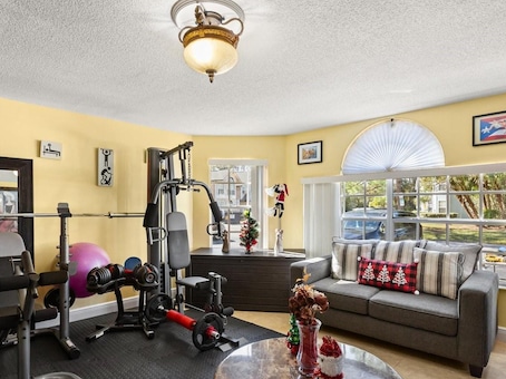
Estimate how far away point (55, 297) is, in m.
3.29
